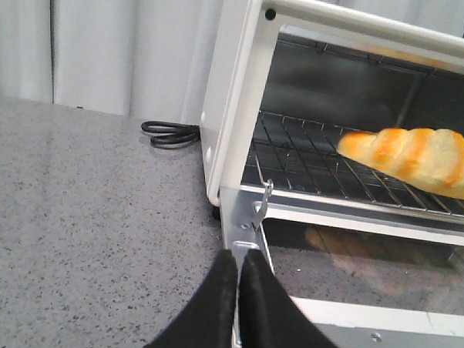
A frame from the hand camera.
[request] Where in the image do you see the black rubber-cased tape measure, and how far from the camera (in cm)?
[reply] not in the image
